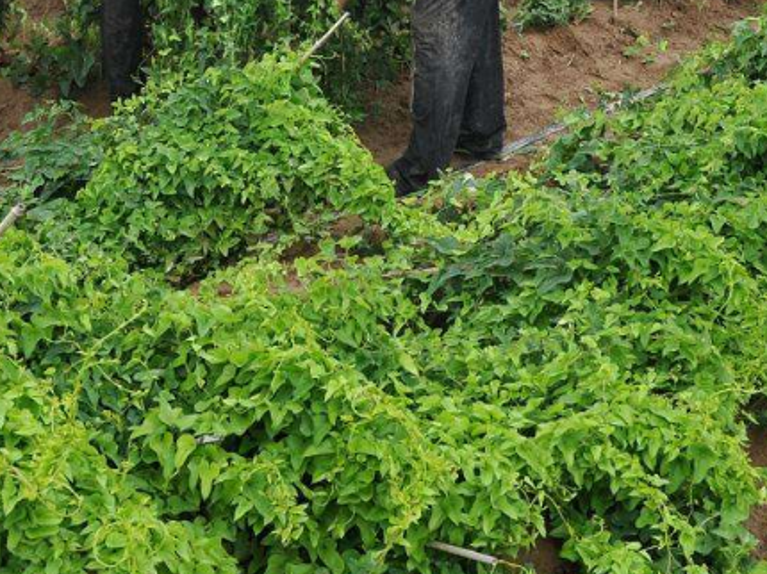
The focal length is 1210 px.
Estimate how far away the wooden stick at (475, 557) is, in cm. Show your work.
Edges: (428, 543), (521, 568)
Real size ≈ 25.4 cm
Size in pixels = √((521 − 428)² + (568 − 543)²) = 96 px
Distance from the camera = focal length × real size ÷ size in pixels = 1210 × 25.4 ÷ 96 = 320.1 cm
